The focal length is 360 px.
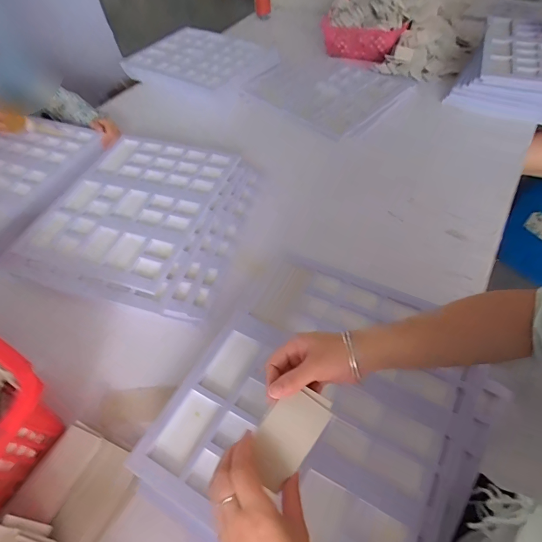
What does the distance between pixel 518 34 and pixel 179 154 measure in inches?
40.85

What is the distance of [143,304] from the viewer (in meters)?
0.656

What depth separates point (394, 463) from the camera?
0.451 m

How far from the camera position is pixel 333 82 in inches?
44.80

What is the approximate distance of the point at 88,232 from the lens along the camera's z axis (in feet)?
2.466

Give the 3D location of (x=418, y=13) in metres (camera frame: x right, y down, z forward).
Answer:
(0.477, -0.834, 1.158)

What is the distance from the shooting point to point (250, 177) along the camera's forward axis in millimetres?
871

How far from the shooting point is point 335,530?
0.409 meters

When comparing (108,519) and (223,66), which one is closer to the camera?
(108,519)

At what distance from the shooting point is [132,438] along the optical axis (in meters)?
0.542

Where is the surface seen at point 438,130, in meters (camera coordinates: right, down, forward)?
(0.477, -0.400, 1.019)

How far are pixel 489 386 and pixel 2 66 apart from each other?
185.7 centimetres

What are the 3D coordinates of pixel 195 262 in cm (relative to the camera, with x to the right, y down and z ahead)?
(-15.0, -1.6, 71.3)

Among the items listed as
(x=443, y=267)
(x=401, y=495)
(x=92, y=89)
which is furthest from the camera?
(x=92, y=89)

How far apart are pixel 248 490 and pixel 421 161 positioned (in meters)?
0.951

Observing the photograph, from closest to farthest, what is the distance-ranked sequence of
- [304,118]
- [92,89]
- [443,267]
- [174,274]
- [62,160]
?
[174,274], [443,267], [62,160], [304,118], [92,89]

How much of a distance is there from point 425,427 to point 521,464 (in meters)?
0.196

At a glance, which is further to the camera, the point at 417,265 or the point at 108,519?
the point at 417,265

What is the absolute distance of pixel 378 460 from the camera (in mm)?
453

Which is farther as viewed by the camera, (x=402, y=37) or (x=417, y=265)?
(x=402, y=37)

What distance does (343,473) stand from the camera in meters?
0.442

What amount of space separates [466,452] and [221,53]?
131.6 cm

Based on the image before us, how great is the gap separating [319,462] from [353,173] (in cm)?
83.0
